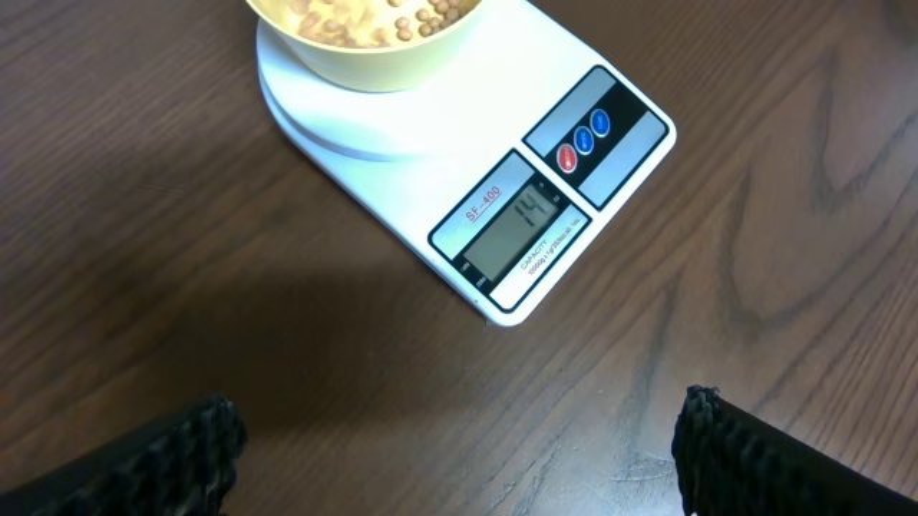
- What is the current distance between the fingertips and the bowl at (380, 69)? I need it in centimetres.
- 16.8 centimetres.
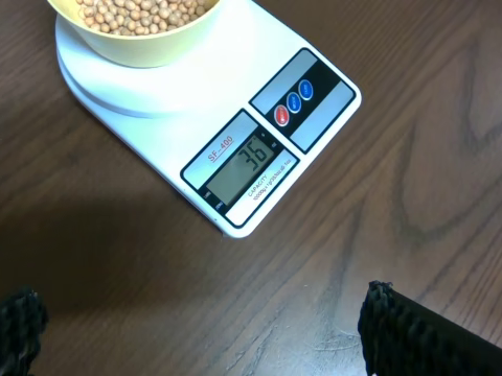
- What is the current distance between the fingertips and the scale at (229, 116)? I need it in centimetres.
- 16.7 centimetres.
